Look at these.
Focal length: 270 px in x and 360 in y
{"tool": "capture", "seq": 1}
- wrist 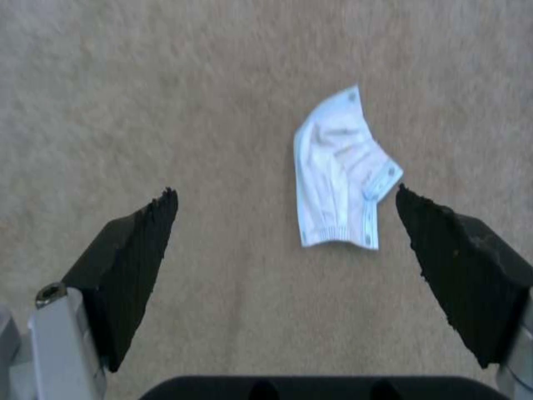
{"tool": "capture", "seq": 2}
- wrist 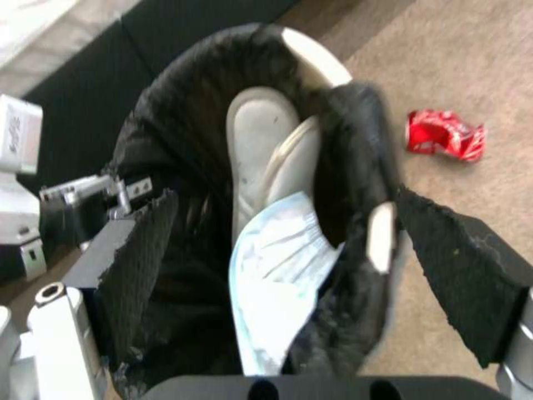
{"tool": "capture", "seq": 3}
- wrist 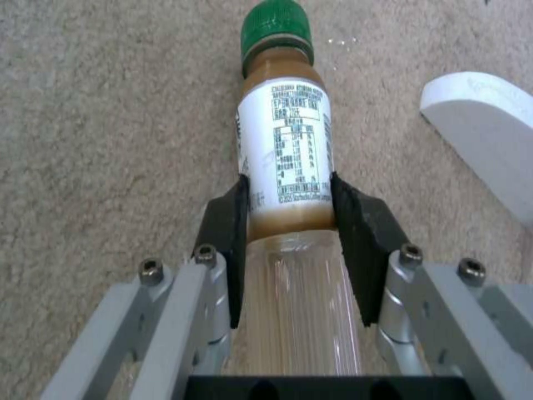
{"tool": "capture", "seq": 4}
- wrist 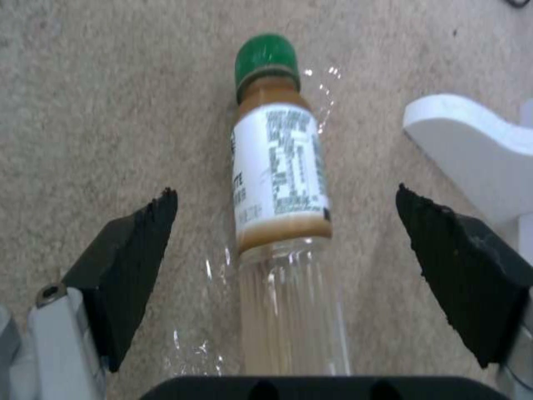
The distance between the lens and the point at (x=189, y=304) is 5.8 inches.
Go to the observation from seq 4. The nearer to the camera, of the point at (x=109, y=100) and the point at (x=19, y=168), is the point at (x=19, y=168).
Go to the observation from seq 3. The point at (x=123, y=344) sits 2.5 inches from the camera.
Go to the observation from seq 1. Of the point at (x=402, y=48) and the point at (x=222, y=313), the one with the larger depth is the point at (x=402, y=48).
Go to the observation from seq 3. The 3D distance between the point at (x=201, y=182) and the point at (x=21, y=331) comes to 3.5 inches.
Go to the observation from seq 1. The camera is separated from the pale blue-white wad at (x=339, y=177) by 11.0 inches.
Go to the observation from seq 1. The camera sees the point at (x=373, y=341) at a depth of 10.4 inches.
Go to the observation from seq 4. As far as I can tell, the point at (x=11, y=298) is 4.6 inches from the camera.
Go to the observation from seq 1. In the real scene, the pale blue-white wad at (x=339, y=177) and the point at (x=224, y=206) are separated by 4.8 inches, point to point.
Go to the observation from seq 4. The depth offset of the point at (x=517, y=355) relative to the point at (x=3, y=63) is -2.4 inches.
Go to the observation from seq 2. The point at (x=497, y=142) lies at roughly 19.3 inches from the camera.
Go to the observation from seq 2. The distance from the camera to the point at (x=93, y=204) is 8.8 inches.
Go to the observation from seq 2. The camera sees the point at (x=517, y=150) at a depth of 18.6 inches.
